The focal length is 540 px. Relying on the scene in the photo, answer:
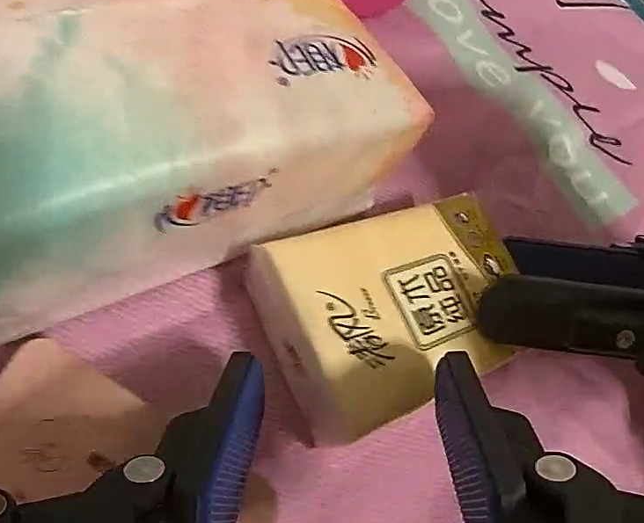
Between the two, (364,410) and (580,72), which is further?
(580,72)

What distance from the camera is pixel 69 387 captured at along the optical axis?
111mm

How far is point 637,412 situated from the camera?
175 mm

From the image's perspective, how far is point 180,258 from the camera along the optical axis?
13.0cm

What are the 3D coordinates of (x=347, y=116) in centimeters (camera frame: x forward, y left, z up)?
(12.3, -0.6, 3.4)

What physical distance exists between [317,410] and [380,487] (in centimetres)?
3.0

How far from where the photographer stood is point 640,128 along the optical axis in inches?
10.99

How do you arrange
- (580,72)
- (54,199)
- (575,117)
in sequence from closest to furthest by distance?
(54,199)
(575,117)
(580,72)

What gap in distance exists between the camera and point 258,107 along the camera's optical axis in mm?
112

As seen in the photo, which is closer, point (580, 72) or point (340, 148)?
point (340, 148)

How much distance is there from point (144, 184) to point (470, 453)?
7.7 cm

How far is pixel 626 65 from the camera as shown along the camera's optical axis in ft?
1.042

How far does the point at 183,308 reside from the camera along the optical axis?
0.142 meters

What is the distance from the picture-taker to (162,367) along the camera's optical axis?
132mm

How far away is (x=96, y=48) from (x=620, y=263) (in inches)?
6.48

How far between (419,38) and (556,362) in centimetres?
16.1

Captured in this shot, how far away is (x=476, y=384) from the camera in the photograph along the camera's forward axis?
0.103 m

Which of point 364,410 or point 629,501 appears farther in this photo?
point 364,410

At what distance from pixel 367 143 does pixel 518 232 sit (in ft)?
0.315

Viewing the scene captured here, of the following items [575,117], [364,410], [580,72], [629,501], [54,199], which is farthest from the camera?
[580,72]

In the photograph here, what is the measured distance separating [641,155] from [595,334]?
0.197 m

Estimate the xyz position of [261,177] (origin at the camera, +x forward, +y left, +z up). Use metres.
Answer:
(0.117, 0.013, 0.018)

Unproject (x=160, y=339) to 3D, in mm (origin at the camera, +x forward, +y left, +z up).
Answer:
(136, 42, -21)
